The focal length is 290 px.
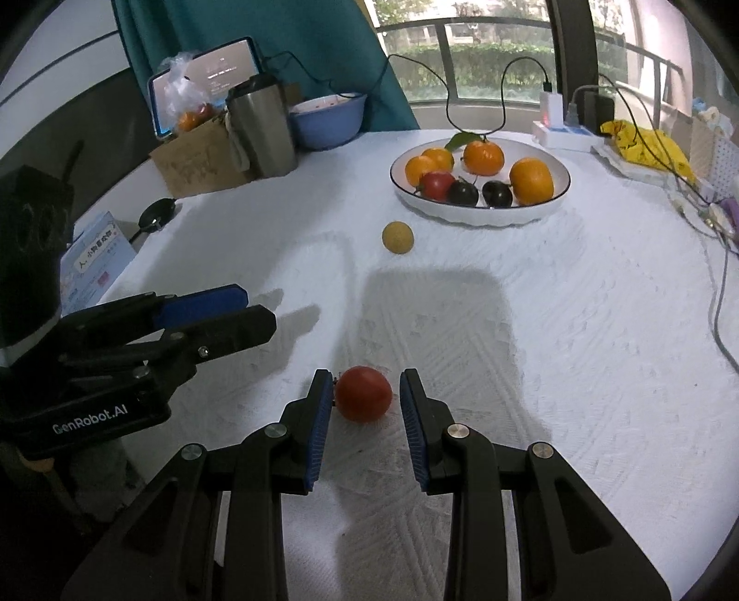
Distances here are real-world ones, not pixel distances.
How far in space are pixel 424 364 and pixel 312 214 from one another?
0.681ft

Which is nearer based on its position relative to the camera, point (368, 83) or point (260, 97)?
point (260, 97)

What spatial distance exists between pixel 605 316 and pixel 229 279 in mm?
304

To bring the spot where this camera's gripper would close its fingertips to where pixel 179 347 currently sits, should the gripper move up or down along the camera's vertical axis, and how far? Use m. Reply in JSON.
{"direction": "up", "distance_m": 0.019}

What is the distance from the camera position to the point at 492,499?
50 mm

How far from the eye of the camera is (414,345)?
160 millimetres

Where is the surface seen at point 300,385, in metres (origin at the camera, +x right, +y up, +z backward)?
(-0.038, -0.048, -0.159)

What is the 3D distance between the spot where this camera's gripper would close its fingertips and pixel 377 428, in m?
0.027

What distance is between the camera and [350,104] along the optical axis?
14.68 inches

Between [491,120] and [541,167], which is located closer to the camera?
[541,167]

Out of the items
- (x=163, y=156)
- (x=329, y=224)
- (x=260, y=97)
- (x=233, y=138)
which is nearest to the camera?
(x=329, y=224)

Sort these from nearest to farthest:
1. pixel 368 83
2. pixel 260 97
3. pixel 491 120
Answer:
pixel 260 97, pixel 368 83, pixel 491 120

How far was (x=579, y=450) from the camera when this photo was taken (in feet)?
0.305

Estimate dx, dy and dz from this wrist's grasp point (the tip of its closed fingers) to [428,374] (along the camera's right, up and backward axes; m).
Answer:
(0.033, -0.002, -0.016)

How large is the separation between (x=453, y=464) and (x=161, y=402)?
0.092m

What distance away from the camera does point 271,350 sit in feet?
0.593

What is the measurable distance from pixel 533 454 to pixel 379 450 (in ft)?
0.262

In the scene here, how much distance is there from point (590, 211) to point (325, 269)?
0.251 meters

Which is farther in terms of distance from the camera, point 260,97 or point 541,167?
point 260,97

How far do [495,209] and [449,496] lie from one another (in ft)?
0.583

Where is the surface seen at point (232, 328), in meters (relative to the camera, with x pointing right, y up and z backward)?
(-0.058, -0.012, -0.115)

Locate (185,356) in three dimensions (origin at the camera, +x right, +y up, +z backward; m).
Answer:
(-0.071, -0.021, -0.095)

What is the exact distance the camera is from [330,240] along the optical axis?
9.75 inches

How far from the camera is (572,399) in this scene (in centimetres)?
11.1

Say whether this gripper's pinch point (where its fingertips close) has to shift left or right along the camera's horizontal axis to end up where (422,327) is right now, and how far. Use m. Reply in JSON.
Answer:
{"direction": "right", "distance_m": 0.033}

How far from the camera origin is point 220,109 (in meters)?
0.389

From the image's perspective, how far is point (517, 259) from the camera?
0.182 m
